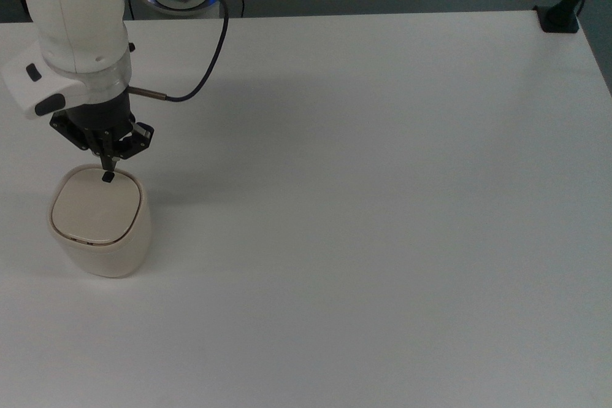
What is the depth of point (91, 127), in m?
0.616
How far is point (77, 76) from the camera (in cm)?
53.2
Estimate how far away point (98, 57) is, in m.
0.520
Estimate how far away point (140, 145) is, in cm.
67.1
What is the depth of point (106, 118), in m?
0.606
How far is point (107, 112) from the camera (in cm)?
60.0
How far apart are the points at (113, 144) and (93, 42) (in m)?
0.193
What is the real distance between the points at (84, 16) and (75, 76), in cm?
7.6
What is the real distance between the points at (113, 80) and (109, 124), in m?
0.074
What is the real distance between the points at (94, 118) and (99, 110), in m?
0.015
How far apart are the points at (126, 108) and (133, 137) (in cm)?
5.3
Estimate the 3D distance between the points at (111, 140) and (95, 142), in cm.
2.6
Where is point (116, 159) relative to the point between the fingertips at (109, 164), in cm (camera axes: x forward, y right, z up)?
-2.5, 1.4, 0.5
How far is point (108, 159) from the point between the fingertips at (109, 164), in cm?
3.3
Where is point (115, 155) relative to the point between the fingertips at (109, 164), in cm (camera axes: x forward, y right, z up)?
-3.6, 1.6, 0.8
